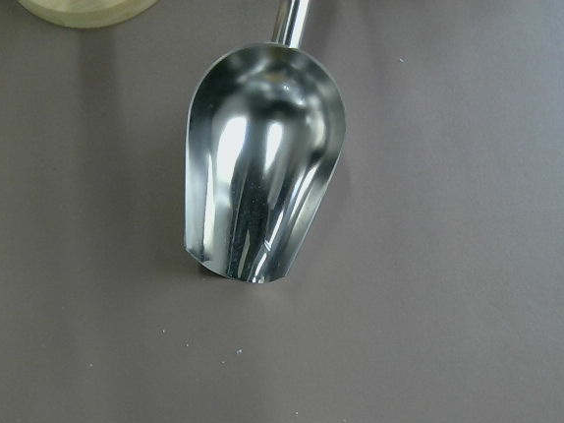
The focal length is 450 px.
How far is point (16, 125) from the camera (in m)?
0.325
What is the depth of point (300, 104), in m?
0.283
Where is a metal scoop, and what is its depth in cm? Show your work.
Location: (260, 187)
Edge pixels: (262, 283), (267, 43)
Span in the image = √((267 - 262)² + (283 - 43)²) = 240 px
Real span ≈ 14.6 cm
Depth = focal length · real span / span in the image = 450 · 14.6 / 240 = 27.4 cm
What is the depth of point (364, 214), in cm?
30.7
